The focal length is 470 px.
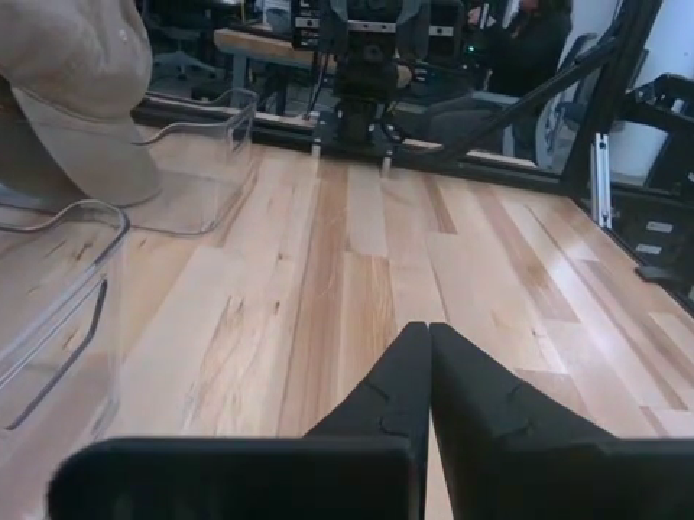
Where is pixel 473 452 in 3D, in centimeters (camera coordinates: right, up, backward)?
(1.9, -2.9, -6.9)

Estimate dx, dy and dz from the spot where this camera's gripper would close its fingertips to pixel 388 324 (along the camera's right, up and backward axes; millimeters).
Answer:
(13, -31, -262)

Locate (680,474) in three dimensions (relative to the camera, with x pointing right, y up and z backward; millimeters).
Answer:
(26, -17, -33)

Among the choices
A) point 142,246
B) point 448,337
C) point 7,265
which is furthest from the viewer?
point 142,246

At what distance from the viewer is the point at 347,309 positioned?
380 millimetres

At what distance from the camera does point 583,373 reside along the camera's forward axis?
348mm

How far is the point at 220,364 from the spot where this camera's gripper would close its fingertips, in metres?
0.227

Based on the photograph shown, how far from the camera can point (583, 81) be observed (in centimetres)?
68.7

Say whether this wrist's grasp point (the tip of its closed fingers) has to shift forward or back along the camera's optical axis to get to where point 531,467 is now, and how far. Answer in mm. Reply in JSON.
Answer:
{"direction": "back", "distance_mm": 59}

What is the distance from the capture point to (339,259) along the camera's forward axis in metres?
0.449

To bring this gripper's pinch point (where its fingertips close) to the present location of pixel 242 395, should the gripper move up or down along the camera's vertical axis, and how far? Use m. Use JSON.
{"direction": "down", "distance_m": 0.061}

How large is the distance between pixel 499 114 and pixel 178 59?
4.864 meters

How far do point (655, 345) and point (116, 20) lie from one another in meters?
0.557

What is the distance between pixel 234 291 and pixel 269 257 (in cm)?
6.3

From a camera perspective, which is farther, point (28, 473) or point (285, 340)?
point (285, 340)

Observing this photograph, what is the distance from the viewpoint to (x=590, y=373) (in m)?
0.349

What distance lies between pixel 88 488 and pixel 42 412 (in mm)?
267

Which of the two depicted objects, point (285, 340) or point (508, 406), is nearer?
point (508, 406)

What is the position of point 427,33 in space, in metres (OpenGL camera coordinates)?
(0.086, 0.242, -0.495)

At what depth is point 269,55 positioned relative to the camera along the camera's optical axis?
1.890 meters

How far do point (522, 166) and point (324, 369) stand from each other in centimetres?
60.3

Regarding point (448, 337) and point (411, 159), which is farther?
point (411, 159)

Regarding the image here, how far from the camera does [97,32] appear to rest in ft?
1.320

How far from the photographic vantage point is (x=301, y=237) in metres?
0.477

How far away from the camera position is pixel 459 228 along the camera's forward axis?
0.559 m

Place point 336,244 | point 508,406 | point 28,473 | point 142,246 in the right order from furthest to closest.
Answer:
point 336,244 → point 142,246 → point 28,473 → point 508,406

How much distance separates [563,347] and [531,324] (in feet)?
0.112
